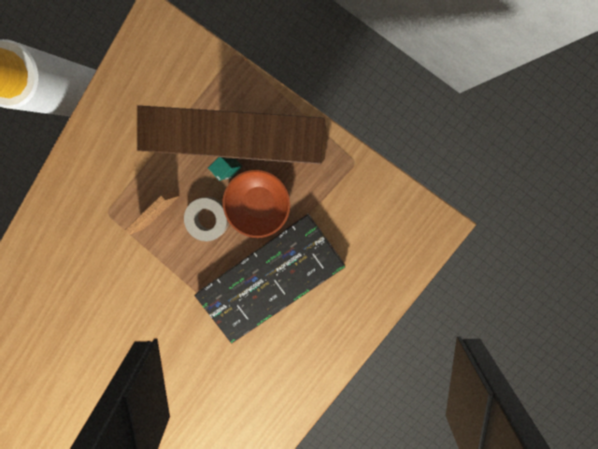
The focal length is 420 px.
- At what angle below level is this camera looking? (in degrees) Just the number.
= 79
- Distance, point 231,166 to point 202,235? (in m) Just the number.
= 0.12
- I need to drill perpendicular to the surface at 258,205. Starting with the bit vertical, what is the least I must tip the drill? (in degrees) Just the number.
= 0
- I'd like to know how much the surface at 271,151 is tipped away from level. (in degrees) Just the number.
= 0
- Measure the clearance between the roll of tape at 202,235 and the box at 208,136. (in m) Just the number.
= 0.07
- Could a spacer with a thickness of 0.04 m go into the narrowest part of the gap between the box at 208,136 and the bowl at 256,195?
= no
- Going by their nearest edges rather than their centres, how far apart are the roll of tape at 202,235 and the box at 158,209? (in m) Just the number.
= 0.02
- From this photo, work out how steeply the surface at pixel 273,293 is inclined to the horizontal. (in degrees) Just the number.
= 0
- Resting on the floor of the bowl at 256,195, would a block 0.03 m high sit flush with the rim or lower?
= no
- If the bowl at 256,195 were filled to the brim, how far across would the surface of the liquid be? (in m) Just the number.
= 0.09
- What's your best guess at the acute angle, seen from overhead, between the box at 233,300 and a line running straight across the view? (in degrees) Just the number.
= 36
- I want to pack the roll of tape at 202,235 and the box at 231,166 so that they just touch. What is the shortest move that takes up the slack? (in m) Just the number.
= 0.04
